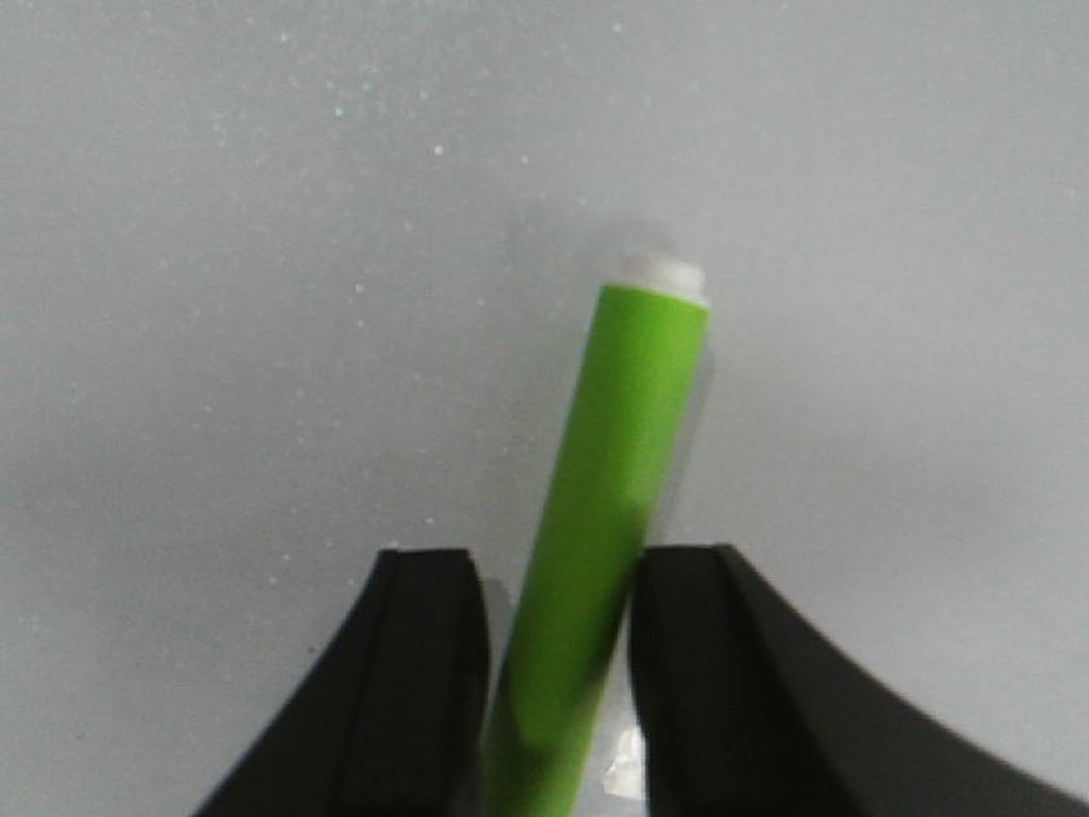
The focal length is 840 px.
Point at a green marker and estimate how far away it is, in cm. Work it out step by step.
Pixel: (649, 327)
Edges: (539, 527), (638, 553)
Size in pixels = √((638 − 539)² + (553 − 527)²) = 102 px
True size ≈ 1.4 cm
Distance = focal length × true size / size in pixels = 840 × 1.4 / 102 = 11.5 cm
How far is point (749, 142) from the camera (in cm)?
12.6
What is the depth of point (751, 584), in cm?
10.0
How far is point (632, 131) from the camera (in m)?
0.126
